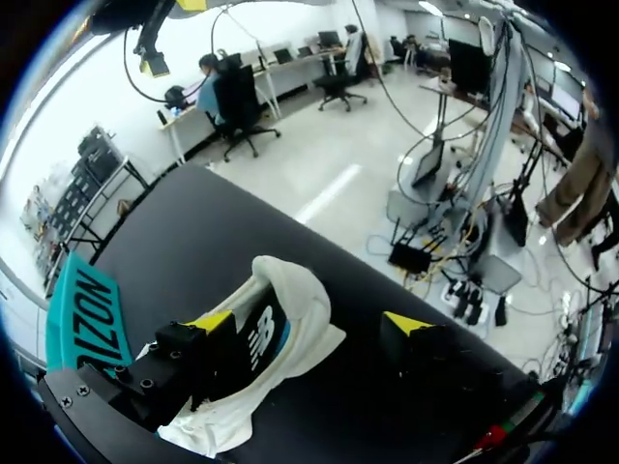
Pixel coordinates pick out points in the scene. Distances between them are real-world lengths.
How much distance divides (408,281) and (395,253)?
15.2 cm

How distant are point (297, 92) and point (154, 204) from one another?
140.86 inches

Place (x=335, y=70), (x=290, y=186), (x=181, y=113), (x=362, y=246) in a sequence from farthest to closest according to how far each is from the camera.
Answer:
(x=335, y=70) → (x=181, y=113) → (x=290, y=186) → (x=362, y=246)

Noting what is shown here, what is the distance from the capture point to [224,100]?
56.61 inches

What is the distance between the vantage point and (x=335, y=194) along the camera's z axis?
1.392 m

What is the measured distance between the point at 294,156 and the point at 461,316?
1764 millimetres

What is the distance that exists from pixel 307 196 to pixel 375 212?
0.503 metres

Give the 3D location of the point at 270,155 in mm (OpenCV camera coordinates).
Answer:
(-396, -817, 1891)

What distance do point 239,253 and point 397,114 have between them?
2539mm

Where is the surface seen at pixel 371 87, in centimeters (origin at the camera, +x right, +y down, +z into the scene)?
(106.3, -258.2, 270.7)

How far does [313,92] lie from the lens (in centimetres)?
295.8

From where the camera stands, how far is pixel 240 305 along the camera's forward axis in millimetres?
165

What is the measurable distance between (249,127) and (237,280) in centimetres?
209.0

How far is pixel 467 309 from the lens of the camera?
0.646 m

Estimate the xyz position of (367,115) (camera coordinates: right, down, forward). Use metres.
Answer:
(0.674, -1.445, 2.047)

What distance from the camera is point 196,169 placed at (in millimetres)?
509

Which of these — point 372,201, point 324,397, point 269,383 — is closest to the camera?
point 269,383

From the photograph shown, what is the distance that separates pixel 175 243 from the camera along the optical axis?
1.128 feet

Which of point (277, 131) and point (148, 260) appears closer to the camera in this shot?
point (148, 260)

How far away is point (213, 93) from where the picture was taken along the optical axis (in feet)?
4.521

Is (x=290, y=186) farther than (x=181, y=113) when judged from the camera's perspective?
No

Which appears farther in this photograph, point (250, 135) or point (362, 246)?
point (250, 135)

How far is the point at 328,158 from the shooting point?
166.6cm
